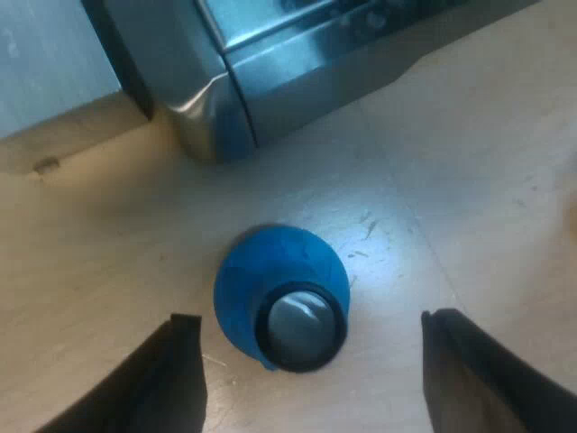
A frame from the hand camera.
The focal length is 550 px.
What's the camera's distance to the upright blue tamper @ (242, 281)? Reply in plain English.
That's 193 mm.
Compute the norm of the vector from the upright blue tamper @ (242, 281) to the coffee machine @ (270, 86). Reply in plain English.
Close to 70 mm.
Which is the more distant of point (32, 225) and the coffee machine @ (270, 86)? Reply in plain English.
Point (32, 225) is further away.
